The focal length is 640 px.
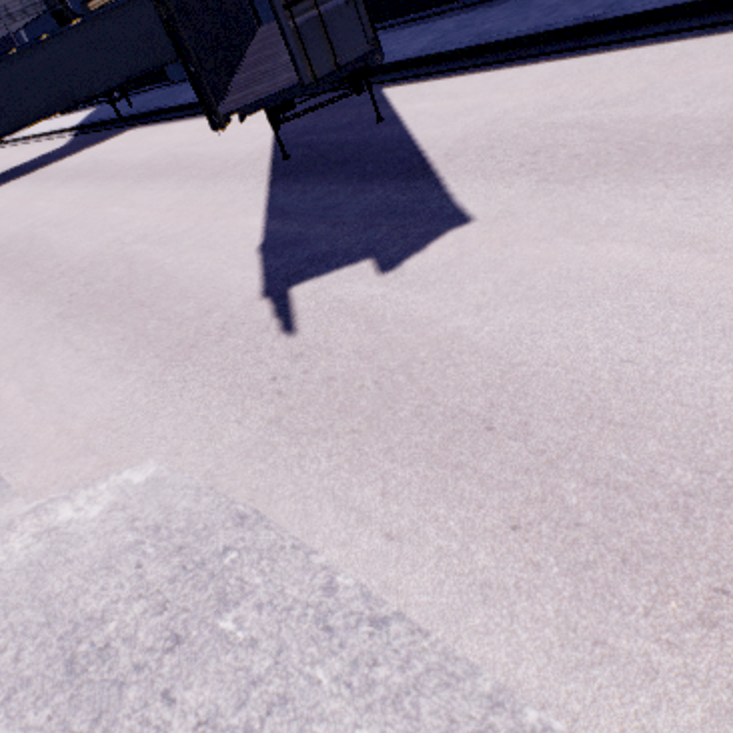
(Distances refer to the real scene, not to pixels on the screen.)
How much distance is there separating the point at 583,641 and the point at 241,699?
153cm

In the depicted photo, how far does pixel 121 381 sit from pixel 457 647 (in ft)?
14.1

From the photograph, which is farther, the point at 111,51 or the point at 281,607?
the point at 111,51

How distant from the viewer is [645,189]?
224 inches

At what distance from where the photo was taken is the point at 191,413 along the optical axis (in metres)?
5.26

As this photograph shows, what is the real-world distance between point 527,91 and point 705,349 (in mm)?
6207

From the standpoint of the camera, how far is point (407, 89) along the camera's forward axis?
1142 centimetres

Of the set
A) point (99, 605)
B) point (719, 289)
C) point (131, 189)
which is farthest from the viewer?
point (131, 189)

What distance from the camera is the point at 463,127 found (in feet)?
28.4

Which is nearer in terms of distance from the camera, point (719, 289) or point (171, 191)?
point (719, 289)

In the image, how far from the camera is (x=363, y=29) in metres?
7.00

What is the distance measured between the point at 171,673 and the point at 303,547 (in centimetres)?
93

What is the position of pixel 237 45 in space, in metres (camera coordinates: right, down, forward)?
(-2.46, -6.12, 11.41)

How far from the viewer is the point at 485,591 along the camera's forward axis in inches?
127

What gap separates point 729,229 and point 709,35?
16.2ft

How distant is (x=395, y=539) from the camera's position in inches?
143

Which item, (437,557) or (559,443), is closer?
(437,557)

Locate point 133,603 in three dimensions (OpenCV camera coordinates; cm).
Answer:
(-135, 134, 371)

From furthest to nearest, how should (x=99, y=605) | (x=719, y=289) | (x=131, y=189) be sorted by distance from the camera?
(x=131, y=189) → (x=719, y=289) → (x=99, y=605)

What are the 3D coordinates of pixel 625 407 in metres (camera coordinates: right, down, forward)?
(1.44, 0.21, 3.85)

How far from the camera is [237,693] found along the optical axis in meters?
3.09

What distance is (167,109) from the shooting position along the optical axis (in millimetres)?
19500

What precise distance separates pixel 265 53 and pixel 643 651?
11058 millimetres
